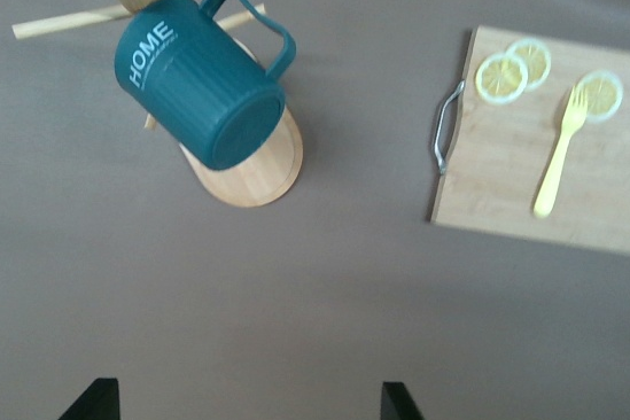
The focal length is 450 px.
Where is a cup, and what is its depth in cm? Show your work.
Location: (179, 64)
Edge pixels: (149, 6), (274, 125)
Size in pixels = sqrt((274 - 149)^2 + (125 - 6)^2) = 173 px
Actual size: about 11.0 cm
Depth = focal length * actual size / size in pixels = 450 * 11.0 / 173 = 28.6 cm
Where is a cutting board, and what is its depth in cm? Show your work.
Location: (500, 147)
Edge pixels: (536, 239), (567, 41)
Size in pixels = sqrt((567 - 536)^2 + (239 - 41)^2) = 200 px
Actual size: about 24.0 cm
Depth = focal length * actual size / size in pixels = 450 * 24.0 / 200 = 54.0 cm
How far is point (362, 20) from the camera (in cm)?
53.4
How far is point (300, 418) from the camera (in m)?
0.626
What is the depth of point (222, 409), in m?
0.621
